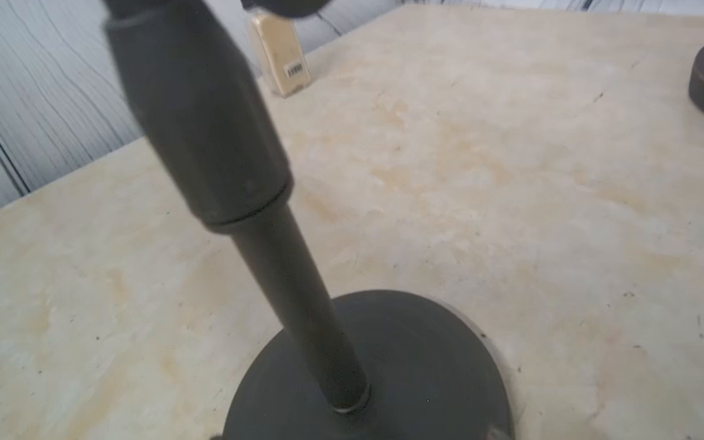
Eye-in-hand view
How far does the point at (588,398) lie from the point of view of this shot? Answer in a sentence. Measured from the camera, the point at (588,398) is 15 centimeters away.
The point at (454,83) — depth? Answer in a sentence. Relative to the camera, the point at (454,83) sits at a depth of 38 centimeters.
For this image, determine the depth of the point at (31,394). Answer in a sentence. From where the picture was taken, the point at (31,394) is about 24 centimeters away.
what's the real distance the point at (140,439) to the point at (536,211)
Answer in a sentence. A straight line from the point at (140,439) to the point at (536,211) would be 22 centimeters long.
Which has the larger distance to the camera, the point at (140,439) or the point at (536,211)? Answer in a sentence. Of the point at (140,439) and the point at (536,211), the more distant from the viewpoint is the point at (536,211).
